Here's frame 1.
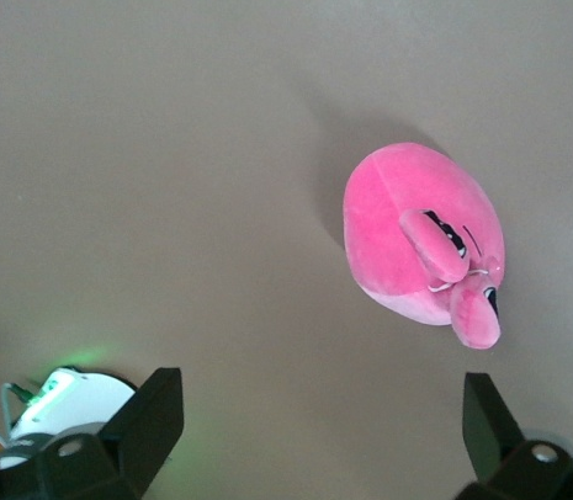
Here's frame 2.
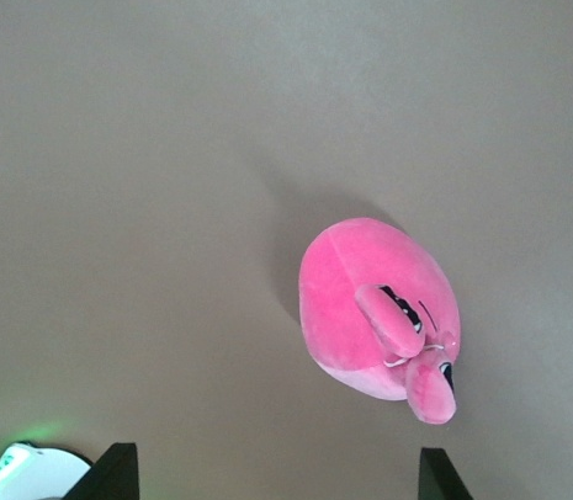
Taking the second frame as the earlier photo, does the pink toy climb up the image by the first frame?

Yes

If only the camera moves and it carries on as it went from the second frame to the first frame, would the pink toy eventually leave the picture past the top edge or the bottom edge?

The top edge

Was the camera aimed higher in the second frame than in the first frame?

Yes

